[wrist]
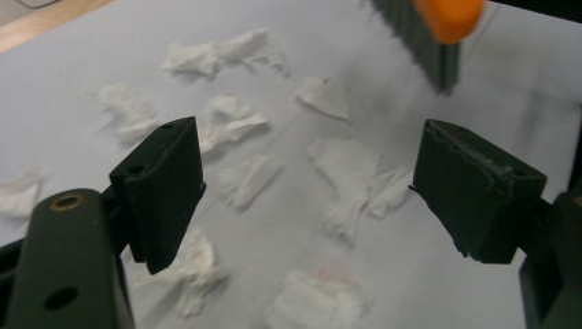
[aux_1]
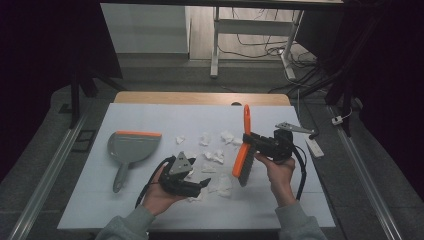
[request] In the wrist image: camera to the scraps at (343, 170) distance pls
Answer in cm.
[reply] About 22.1 cm.
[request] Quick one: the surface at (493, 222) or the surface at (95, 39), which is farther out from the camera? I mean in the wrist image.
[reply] The surface at (95, 39).
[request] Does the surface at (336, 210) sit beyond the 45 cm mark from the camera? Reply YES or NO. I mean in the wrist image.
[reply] NO.
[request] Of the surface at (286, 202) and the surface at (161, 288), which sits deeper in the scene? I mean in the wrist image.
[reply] The surface at (286, 202).
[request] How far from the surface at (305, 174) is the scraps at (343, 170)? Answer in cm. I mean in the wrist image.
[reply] About 2.9 cm.
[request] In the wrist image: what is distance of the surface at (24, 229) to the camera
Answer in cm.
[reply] About 19.8 cm.
